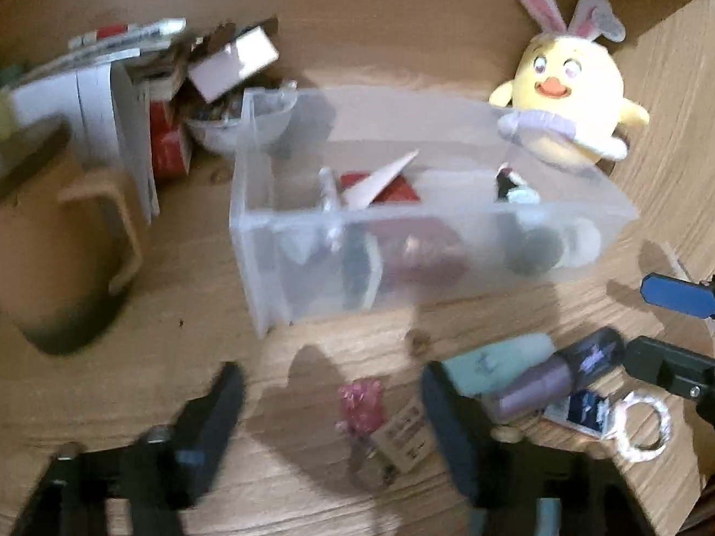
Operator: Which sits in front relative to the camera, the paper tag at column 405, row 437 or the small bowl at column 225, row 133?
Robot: The paper tag
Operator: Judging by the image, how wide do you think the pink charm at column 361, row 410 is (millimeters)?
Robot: 21 mm
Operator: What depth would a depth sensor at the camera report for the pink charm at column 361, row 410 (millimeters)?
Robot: 150 mm
